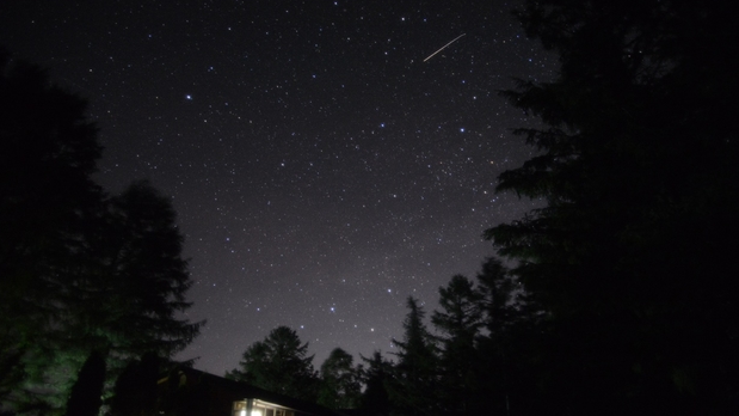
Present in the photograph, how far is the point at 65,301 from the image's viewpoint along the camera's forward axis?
16229mm

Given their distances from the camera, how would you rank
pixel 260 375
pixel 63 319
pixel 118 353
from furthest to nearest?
pixel 260 375
pixel 118 353
pixel 63 319

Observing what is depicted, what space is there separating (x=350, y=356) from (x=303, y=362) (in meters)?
10.6

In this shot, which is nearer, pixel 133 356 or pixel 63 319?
pixel 63 319

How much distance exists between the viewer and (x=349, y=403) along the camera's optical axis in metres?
61.5

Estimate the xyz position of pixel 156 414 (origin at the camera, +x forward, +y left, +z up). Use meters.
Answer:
(12.58, 6.06, -5.89)

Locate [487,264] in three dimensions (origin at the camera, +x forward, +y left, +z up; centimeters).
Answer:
(3381, -922, -441)

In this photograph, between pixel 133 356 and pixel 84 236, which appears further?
pixel 133 356

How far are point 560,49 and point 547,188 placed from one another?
462 centimetres

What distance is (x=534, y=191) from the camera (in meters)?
10.4

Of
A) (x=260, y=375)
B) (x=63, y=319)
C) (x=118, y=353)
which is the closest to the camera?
(x=63, y=319)

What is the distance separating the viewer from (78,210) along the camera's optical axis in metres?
16.6

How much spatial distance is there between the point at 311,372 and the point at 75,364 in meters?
42.2

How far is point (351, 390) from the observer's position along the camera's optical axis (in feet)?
208

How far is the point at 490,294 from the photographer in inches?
1320

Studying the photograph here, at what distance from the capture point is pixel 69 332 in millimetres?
17052

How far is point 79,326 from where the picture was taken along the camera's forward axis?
55.9 feet

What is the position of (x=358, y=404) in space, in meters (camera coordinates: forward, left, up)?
(59.65, 1.38, -26.79)

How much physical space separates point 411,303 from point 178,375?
128ft

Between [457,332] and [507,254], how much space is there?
25780 mm

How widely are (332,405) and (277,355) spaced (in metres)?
11.7

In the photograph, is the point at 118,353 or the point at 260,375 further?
the point at 260,375

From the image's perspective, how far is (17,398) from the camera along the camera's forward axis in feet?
53.8
